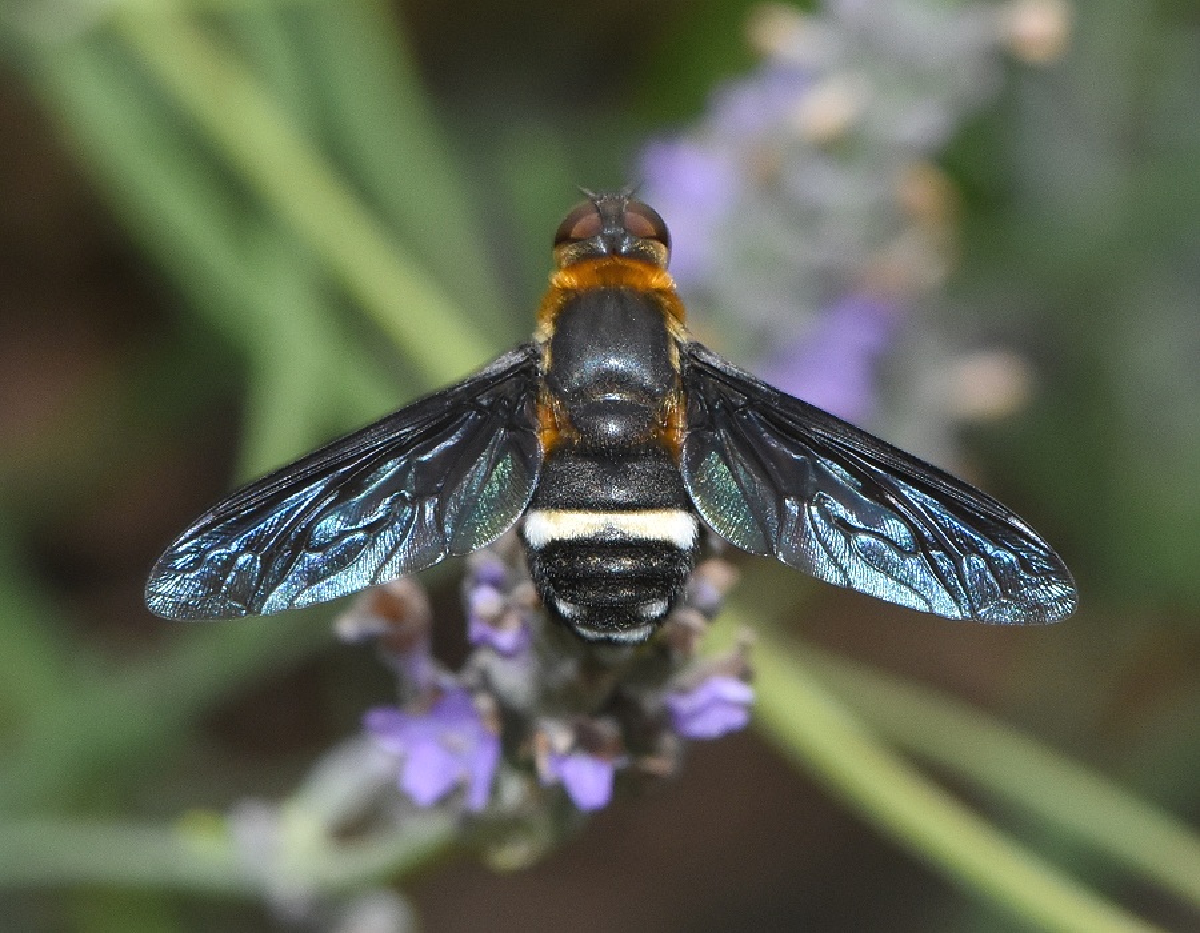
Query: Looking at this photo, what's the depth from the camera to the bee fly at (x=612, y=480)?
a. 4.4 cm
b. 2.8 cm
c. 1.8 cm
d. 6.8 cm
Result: d
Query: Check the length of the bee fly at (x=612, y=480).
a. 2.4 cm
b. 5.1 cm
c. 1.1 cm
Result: a
